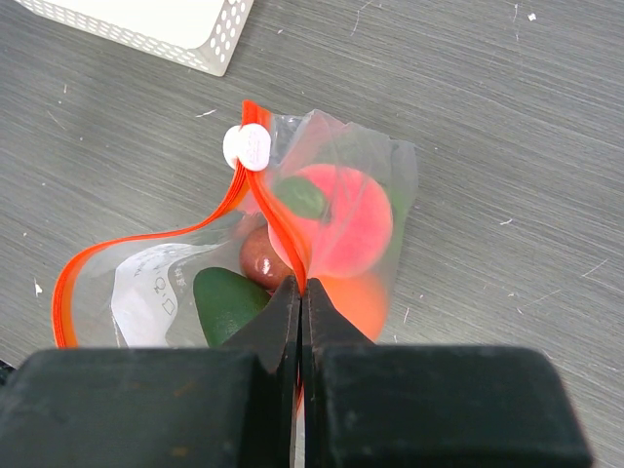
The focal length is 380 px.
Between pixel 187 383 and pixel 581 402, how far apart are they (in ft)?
1.491

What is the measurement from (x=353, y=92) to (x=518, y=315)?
0.932 feet

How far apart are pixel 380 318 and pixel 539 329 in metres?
0.154

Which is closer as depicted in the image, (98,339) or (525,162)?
(525,162)

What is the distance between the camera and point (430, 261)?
39.1 cm

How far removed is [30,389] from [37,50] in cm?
59.3

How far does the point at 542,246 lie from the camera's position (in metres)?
0.375

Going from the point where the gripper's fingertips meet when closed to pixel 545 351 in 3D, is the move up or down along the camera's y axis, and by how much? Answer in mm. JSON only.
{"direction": "down", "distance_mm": 93}

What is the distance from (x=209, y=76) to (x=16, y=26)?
270mm

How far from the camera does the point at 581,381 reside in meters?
0.365

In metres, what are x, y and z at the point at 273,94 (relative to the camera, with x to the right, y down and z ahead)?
(-0.037, -0.160, 0.423)

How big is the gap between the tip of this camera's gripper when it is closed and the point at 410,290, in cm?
26.9

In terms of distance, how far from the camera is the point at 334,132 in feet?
1.332

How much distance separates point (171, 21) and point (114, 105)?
146mm

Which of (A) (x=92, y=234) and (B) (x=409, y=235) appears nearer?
(B) (x=409, y=235)

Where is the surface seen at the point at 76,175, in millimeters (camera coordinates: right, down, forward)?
(-277, -76, 457)

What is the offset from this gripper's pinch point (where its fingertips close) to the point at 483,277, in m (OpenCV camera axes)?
(0.179, 0.021, 0.233)

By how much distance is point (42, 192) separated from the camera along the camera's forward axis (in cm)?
46.4

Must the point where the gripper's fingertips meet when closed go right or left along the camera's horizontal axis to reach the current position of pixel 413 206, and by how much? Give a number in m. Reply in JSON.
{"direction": "right", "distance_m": 0.113}

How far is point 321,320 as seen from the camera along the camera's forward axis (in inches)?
3.84

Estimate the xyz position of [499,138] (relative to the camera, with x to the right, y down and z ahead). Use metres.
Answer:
(0.195, -0.101, 0.384)

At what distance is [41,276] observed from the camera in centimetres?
46.0

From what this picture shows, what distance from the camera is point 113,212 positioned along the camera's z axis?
44.8 cm

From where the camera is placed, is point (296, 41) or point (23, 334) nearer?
point (296, 41)

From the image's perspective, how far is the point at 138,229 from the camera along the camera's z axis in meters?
0.442
